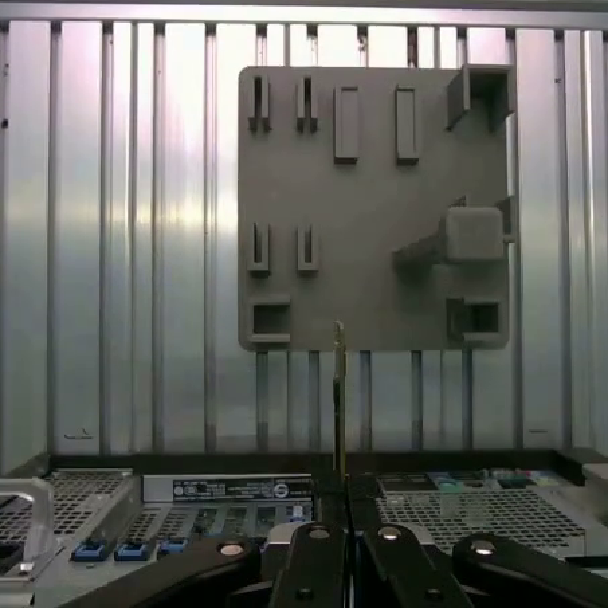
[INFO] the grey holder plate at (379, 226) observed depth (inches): 16.0
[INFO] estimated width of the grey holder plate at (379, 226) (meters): 0.199
